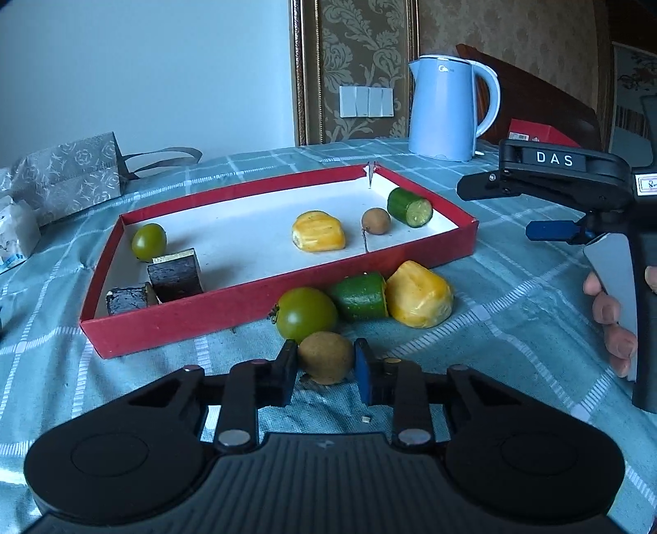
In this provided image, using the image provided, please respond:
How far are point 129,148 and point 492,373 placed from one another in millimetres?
834

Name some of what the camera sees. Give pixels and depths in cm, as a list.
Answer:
- blue kettle (445, 109): 53.9 cm
- woven checked tablecloth (492, 328): 18.4 cm
- yellow fruit (419, 293): 18.2 cm
- green tomato (306, 312): 16.2 cm
- kiwi (325, 357): 13.4 cm
- red tray (246, 306): 18.3 cm

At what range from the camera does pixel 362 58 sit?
690mm

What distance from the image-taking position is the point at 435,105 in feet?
1.785

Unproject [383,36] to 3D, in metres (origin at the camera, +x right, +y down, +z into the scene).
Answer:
(0.165, -0.677, 0.673)

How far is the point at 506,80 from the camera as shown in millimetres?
905

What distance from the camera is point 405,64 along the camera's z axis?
0.747m

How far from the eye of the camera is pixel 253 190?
339 mm

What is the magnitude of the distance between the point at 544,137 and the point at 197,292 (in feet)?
2.772

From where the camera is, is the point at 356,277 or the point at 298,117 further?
the point at 298,117

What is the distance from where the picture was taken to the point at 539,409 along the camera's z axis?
0.197 feet

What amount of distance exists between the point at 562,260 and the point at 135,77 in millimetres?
895

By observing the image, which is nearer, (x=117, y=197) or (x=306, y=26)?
(x=117, y=197)

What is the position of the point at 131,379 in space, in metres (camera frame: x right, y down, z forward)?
(-0.118, 0.064, 0.151)

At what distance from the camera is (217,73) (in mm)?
614

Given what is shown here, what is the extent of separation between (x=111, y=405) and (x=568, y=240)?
303mm

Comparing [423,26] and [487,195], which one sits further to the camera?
[423,26]

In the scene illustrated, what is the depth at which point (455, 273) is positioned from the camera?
23.7cm
